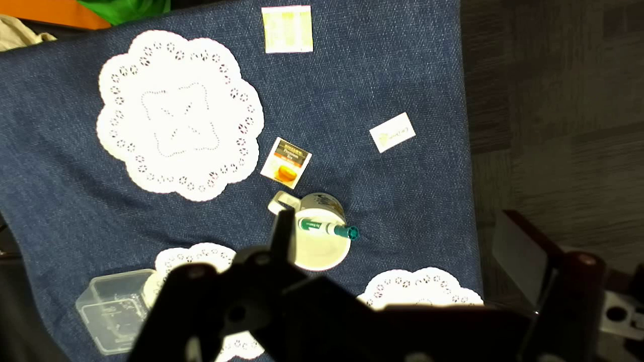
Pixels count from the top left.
Tell me the distance between the spot at pixel (x=518, y=118) and the green marker at (x=330, y=229). (Unit: meters) Leave out the unit. Answer: 1.125
Tell me the distance from the viewpoint to the small white packet at (x=392, y=132). (Unit: meters) Leave out the unit. Answer: 0.547
which one is more distant the green marker at (x=330, y=229) or the spot at pixel (x=518, y=118) Answer: spot at pixel (x=518, y=118)
Give me the direct distance from the spot at pixel (x=556, y=116) to the small white packet at (x=392, y=132). (Unit: meters) Leave out the unit. Answer: 1.088
